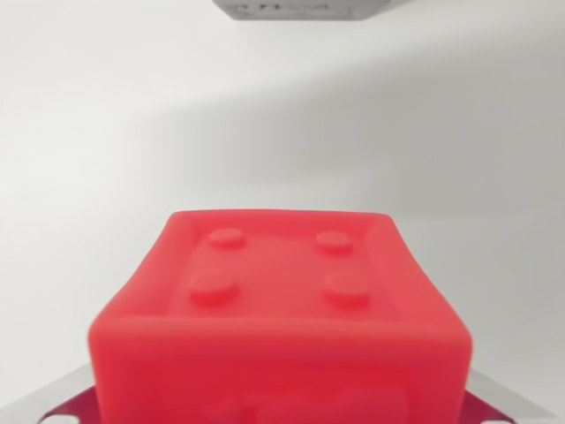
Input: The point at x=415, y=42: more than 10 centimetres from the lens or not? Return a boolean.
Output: true
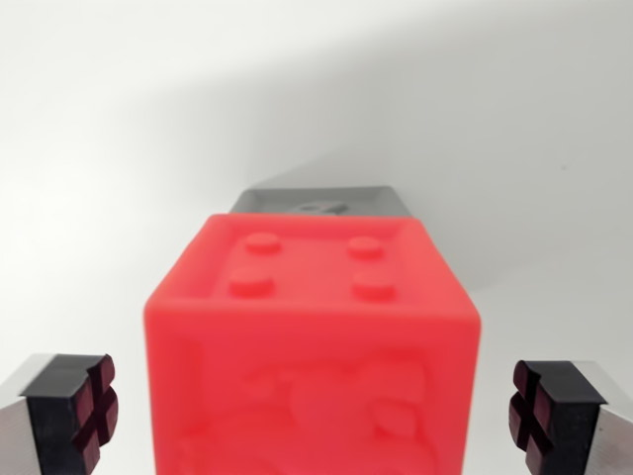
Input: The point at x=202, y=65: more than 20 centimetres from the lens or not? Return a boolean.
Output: false
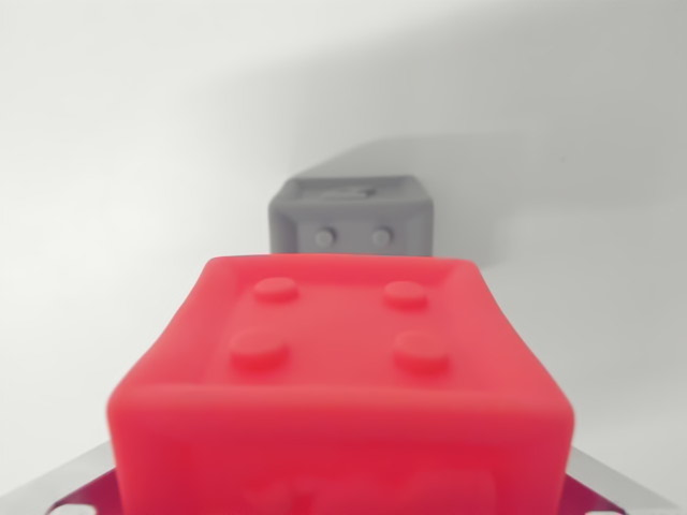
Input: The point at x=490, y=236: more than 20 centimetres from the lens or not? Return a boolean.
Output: true
